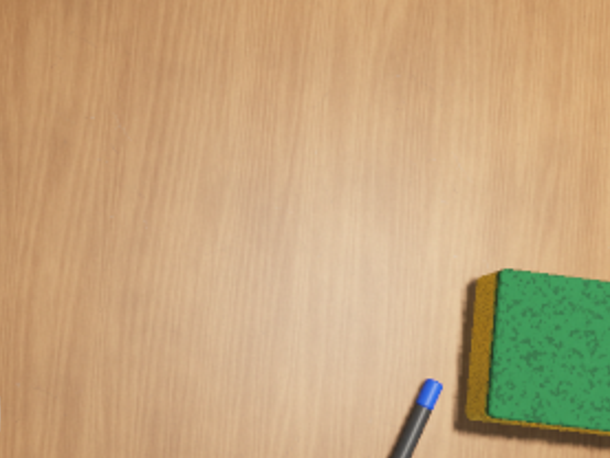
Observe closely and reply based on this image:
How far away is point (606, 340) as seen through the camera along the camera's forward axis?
891 mm

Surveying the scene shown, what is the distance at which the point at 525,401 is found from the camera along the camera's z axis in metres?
0.877

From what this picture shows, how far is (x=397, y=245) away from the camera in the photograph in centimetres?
91.2

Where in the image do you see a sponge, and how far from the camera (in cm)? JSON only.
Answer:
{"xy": [591, 355], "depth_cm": 88.8}

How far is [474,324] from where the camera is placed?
91.1 cm

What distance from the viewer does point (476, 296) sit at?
0.914 m

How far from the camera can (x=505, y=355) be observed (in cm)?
87.8
